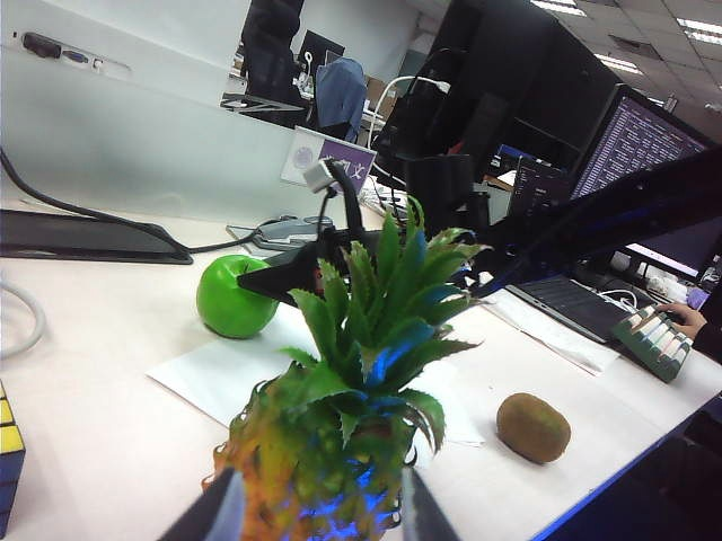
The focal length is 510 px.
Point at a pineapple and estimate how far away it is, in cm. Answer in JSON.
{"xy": [319, 442], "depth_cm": 23.3}
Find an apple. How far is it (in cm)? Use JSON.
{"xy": [237, 312], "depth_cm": 47.6}
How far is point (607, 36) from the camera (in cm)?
588.8
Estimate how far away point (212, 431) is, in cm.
37.5
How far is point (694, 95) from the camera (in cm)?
589.0
